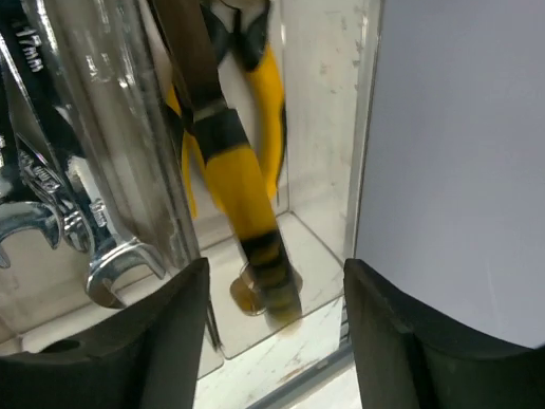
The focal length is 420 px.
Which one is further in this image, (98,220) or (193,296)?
(98,220)

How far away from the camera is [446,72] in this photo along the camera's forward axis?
227 mm

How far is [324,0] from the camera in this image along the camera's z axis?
15.9 cm

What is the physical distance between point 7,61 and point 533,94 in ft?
0.707

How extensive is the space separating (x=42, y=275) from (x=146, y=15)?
0.401 feet

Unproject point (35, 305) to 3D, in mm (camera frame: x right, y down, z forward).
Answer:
(-111, 47, 194)

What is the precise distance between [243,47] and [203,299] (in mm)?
102

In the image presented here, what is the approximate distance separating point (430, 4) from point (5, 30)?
0.642 feet

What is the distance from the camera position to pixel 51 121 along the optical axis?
0.147 m

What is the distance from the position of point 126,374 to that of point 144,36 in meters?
0.120

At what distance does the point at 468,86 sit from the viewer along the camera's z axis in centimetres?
21.9

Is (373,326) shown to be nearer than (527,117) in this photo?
Yes

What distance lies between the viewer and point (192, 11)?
0.124 meters

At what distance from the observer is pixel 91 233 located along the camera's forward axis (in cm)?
18.2

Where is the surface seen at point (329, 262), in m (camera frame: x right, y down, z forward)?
(0.031, 0.032, 0.228)

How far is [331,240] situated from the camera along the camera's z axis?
22.7cm

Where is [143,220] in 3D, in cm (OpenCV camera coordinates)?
(-6.2, 0.8, 19.9)

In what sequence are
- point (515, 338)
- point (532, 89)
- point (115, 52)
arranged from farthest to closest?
1. point (515, 338)
2. point (532, 89)
3. point (115, 52)

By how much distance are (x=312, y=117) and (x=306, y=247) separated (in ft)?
0.248

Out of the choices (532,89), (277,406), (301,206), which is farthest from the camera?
(277,406)

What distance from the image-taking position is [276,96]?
19.1cm

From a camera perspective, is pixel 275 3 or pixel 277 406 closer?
pixel 275 3

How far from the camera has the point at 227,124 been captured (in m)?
0.131
